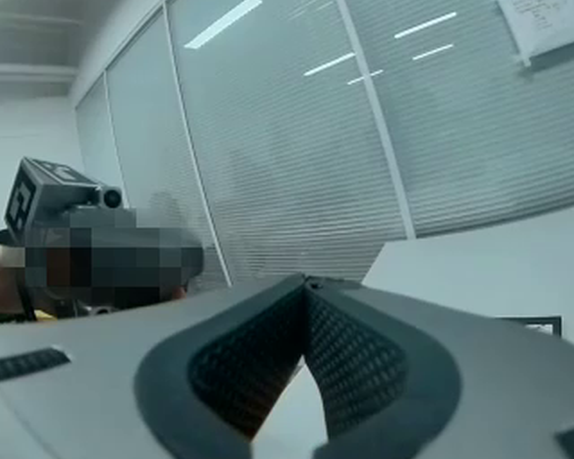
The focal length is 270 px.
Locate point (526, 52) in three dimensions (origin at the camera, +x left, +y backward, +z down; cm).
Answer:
(-76.8, -54.6, -49.0)

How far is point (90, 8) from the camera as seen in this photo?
185.1cm

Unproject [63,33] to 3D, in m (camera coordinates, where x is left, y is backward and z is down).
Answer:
(2.768, -2.132, -2.072)

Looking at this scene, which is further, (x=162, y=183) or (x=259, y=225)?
(x=162, y=183)

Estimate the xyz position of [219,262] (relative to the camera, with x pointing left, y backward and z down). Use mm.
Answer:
(408, -1704, 210)

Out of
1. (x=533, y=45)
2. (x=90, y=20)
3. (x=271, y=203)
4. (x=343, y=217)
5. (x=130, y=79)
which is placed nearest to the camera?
(x=533, y=45)

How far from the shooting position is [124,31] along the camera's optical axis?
1.586 metres

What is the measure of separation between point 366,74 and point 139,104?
5.535ft

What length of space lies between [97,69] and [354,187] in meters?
2.627

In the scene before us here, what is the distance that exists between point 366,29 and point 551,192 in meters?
0.886

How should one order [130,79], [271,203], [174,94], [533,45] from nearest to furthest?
[533,45], [271,203], [174,94], [130,79]

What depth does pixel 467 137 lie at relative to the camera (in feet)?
2.521

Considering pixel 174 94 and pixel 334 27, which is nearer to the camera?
pixel 334 27

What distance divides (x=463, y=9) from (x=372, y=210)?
818 mm

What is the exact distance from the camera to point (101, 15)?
5.735 ft

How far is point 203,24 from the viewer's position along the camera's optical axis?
116.7 centimetres

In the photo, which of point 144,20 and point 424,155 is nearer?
point 424,155

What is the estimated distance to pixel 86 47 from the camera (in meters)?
2.046

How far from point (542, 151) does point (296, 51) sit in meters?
1.012

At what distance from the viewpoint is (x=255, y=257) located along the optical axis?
1506 millimetres

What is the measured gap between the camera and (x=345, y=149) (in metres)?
1.015

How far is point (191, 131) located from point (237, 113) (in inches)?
15.49

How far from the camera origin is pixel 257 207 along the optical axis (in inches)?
54.15
